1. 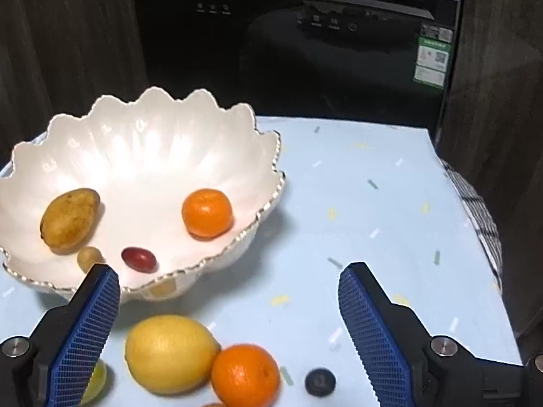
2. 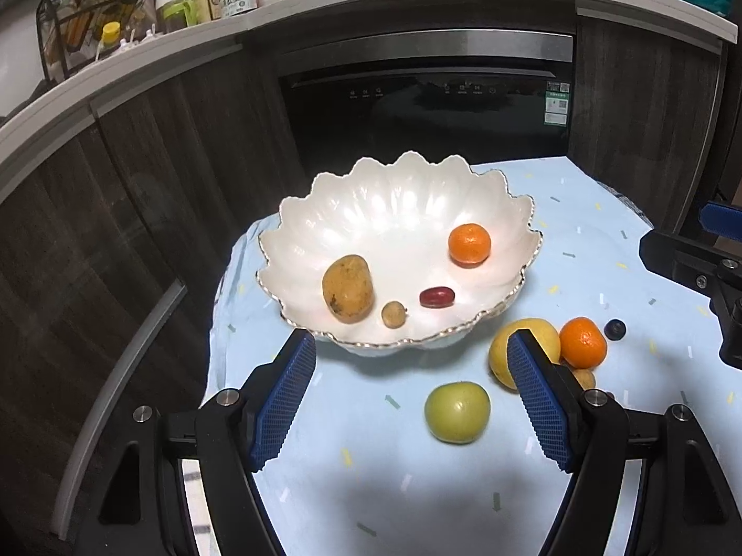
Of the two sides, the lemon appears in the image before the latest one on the left.
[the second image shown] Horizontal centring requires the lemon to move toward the left.
